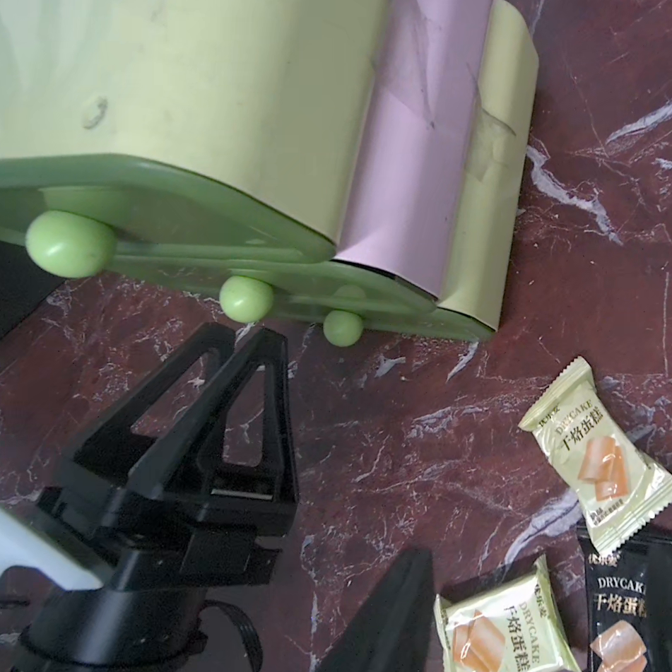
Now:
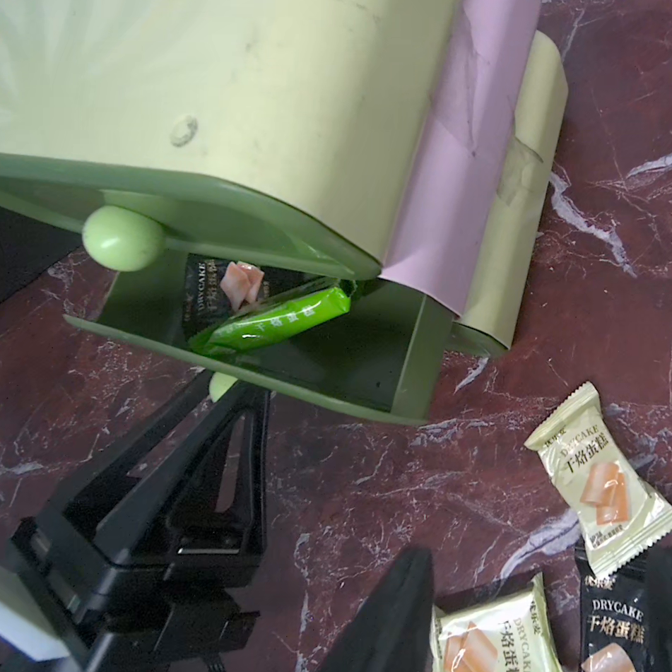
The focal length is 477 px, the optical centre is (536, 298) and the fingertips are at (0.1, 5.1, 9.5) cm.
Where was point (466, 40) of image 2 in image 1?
[411, 4]
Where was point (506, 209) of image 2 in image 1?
[478, 185]
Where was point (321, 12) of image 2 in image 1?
out of view
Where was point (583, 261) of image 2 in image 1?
[567, 234]
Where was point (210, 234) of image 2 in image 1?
[163, 234]
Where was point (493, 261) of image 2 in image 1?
[469, 239]
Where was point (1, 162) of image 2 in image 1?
out of view
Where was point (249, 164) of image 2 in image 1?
[161, 138]
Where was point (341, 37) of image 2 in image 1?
out of view
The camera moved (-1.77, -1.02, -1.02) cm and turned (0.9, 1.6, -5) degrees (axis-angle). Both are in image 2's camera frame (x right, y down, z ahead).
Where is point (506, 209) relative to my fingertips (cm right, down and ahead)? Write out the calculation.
Match in image 1: (478, 185)
Lens distortion: small
With the camera's turn undone = (478, 185) rotated by (-0.9, -1.6, 5) degrees = (474, 187)
Parallax in x = 474 - 506 = -32 px
Pixels from centre = 474 - 536 = -62 px
Depth = (focal length × move right - pixels from centre × move ahead) / parallax = (477 × (-1.77) - (-62) × (-1.02)) / (-32) = (-844.29 - 63.24) / (-32) = -907.53 / (-32) = 28.4 cm
Right of the camera ≈ -1.8 cm
Down from the camera ≈ -4.9 cm
From the fingertips = (right, down, depth) - fingertips = (-1.8, -4.9, 28.4) - (0.1, 5.1, 9.5) = (-1.9, -10.0, 18.9) cm
Between the fingers? no
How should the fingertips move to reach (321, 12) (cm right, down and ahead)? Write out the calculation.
Match in image 1: out of view, so can't triangulate
Depth ≈ 14.5 cm
Right of the camera ≈ -6.5 cm
Down from the camera ≈ -8.1 cm
From the fingertips = (right, down, depth) - fingertips = (-6.5, -8.1, 14.5) - (0.1, 5.1, 9.5) = (-6.6, -13.2, 5.0) cm
Between the fingers? no
